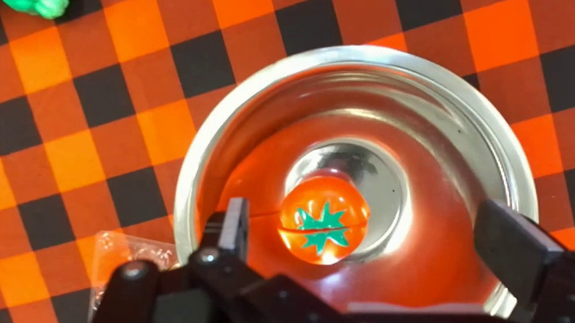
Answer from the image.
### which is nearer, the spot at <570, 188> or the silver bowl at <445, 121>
The silver bowl at <445, 121>, it seems.

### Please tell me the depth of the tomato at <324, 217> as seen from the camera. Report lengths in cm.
Maybe 26.9 cm.

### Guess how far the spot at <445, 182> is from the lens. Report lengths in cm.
26.8 cm.

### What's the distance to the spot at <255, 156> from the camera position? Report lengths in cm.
Looks like 27.5 cm.

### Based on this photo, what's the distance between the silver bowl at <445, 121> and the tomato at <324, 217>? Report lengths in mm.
Around 94 mm, point to point.

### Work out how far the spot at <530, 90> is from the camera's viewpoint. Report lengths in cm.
It's about 28.5 cm away.

